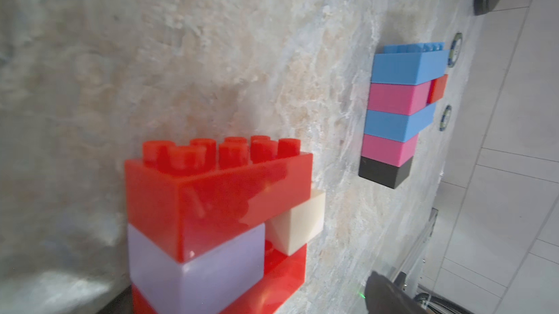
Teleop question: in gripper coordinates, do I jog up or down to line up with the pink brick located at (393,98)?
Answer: Move the gripper up.
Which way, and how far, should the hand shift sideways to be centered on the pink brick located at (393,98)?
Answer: Looks like 9.6 cm to the right.
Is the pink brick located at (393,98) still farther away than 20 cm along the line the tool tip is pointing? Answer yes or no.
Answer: No.
